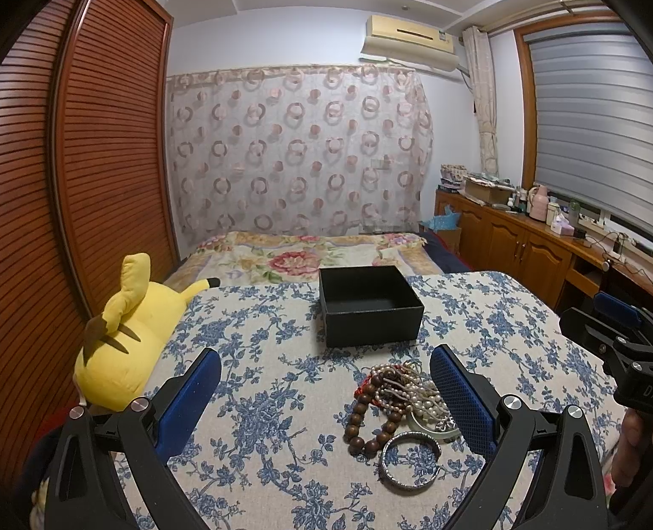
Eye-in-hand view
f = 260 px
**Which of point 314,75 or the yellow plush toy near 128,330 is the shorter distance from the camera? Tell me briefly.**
Going with the yellow plush toy near 128,330.

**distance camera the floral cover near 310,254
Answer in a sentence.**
I'd say 136 centimetres.

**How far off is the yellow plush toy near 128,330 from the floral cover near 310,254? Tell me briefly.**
Estimated: 99 centimetres.

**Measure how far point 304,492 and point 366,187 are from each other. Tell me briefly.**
Somewhere around 225 centimetres.

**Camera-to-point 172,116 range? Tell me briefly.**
169 centimetres, roughly.

